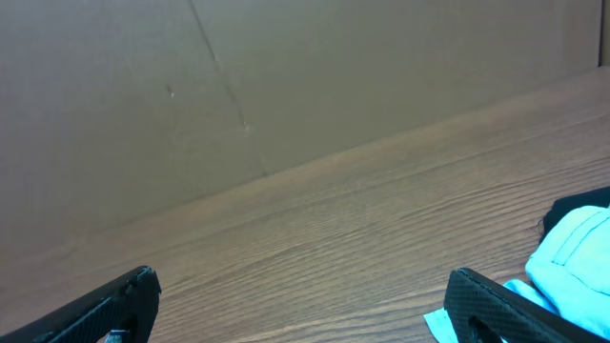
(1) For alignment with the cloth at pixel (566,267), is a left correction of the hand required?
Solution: No.
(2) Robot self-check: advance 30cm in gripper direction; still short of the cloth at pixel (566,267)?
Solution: No.
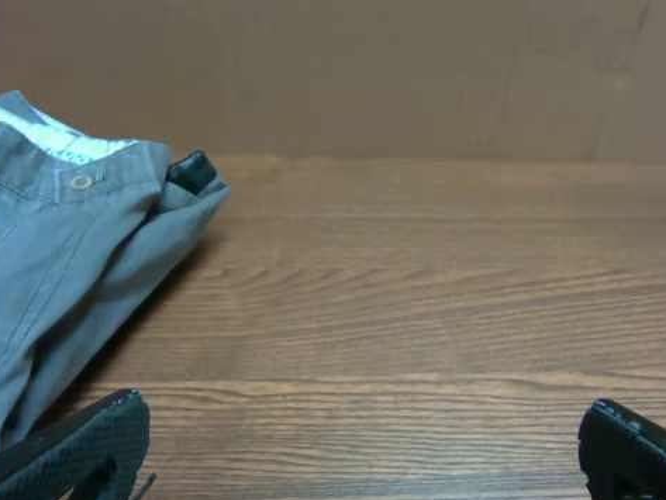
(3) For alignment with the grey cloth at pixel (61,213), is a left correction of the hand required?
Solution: Yes.
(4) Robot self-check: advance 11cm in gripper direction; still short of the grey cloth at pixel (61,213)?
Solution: Yes.
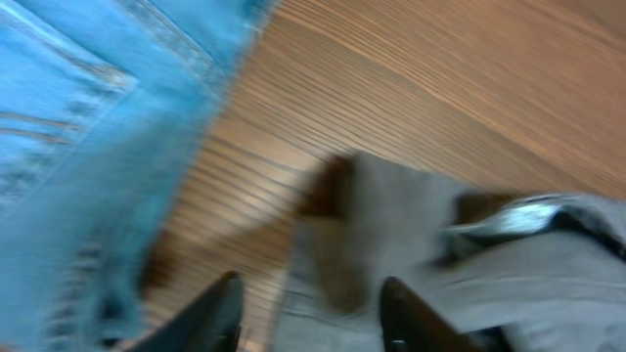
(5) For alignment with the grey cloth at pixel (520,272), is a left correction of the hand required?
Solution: No.
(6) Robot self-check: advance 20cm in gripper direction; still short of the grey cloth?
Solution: No.
